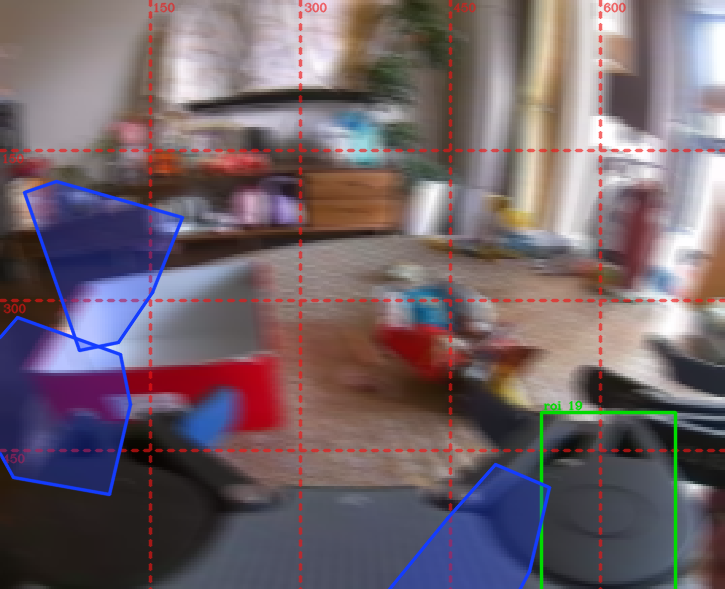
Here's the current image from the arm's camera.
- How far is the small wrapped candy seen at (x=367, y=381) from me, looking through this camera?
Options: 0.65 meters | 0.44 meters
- 0.44 meters
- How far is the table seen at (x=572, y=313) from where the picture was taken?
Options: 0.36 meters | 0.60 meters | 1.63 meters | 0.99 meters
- 0.60 meters
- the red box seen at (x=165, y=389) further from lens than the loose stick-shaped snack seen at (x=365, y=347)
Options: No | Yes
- No
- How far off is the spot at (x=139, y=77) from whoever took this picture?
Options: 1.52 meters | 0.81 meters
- 1.52 meters
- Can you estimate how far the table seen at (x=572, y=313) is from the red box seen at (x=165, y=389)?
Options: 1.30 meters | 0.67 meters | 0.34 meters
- 0.67 meters
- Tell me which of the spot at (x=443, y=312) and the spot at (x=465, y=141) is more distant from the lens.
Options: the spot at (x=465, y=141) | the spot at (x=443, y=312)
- the spot at (x=465, y=141)
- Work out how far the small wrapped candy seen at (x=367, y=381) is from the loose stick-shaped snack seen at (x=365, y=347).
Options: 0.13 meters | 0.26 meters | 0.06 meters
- 0.06 meters
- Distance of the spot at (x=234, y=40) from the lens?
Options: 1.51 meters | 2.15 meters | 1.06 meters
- 1.51 meters
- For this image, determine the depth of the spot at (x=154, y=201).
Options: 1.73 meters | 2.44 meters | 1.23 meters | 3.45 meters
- 1.73 meters
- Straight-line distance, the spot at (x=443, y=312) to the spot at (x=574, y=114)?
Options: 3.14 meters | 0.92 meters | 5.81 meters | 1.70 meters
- 1.70 meters
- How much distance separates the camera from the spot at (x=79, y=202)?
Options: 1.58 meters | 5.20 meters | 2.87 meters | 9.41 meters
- 1.58 meters
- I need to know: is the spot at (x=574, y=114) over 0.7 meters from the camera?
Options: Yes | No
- Yes
